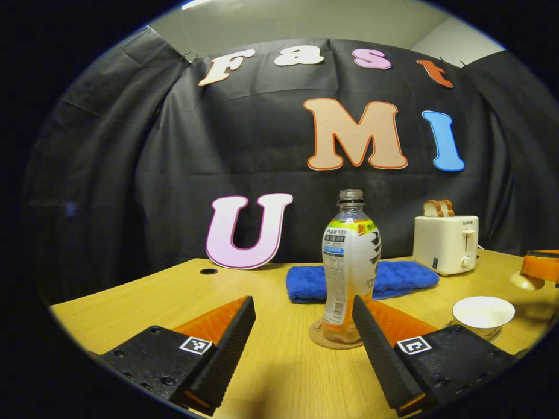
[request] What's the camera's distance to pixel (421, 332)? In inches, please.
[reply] 2.5 inches.
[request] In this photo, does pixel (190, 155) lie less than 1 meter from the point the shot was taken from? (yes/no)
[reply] Yes.
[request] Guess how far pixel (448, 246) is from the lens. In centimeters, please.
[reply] 34.9 centimeters.
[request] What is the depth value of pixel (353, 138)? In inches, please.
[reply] 24.8 inches.
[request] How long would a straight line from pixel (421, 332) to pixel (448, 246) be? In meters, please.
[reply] 0.461 meters.
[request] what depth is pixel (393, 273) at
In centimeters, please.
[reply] 35.4 centimeters.
